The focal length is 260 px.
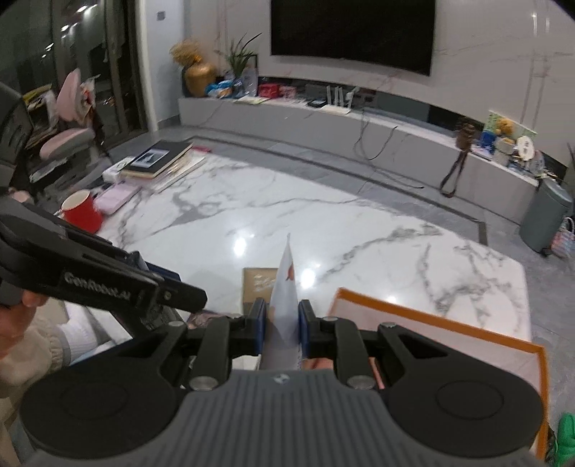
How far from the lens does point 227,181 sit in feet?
2.319

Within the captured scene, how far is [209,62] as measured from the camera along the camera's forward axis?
2168mm

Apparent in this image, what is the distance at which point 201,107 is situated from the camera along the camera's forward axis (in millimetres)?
2257

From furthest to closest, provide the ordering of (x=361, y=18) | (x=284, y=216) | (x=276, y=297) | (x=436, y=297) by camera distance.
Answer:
(x=361, y=18) > (x=284, y=216) > (x=436, y=297) > (x=276, y=297)

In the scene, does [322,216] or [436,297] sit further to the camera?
[322,216]

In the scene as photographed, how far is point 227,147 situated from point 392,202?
4.286 feet

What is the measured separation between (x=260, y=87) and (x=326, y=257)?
2.103 m

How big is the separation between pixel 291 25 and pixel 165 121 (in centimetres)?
170.8

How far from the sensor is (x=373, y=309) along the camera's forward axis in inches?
11.05

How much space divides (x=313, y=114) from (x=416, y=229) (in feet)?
4.820

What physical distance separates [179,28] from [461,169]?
2.947m

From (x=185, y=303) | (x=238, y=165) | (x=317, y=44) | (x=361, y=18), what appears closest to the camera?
(x=185, y=303)

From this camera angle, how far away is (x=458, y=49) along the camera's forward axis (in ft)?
3.620

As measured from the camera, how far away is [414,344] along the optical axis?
0.074 metres

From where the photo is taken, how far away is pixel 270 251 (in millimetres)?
502

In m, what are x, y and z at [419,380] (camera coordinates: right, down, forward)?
(0.033, 0.033, 0.053)

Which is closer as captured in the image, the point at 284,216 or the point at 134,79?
the point at 284,216

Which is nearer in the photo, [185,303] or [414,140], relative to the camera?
[185,303]

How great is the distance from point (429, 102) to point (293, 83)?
1108 mm

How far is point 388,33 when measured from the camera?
1.244 m

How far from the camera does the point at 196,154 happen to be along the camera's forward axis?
830 millimetres

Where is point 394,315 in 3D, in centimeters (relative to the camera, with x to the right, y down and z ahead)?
(12.3, 8.2, 27.4)

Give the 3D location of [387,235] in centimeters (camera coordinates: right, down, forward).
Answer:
(22.0, -1.3, 54.0)
